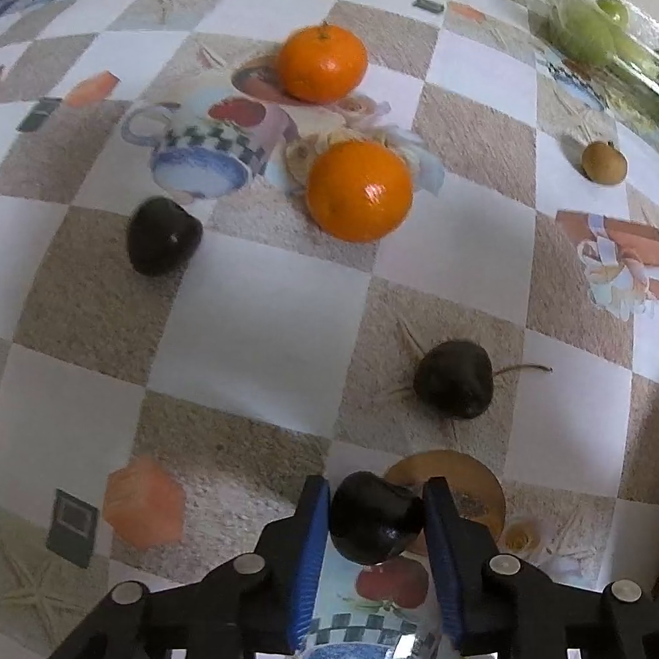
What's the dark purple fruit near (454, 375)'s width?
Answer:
Close to 0.027 m.
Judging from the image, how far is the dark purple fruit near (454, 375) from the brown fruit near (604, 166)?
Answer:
It comes to 0.153 m.
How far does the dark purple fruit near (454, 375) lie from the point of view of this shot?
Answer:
0.130 m or so.
